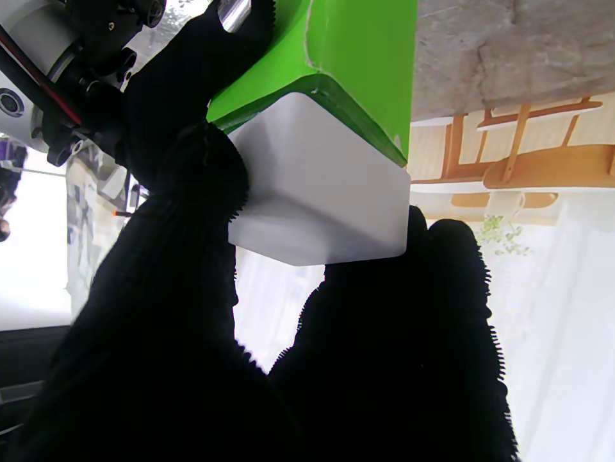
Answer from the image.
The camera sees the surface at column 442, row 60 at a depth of 15.6in.
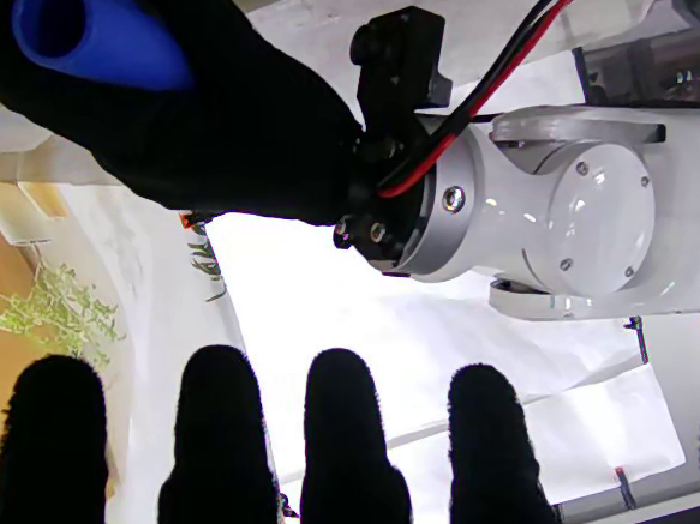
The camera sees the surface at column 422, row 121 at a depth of 11.3in.
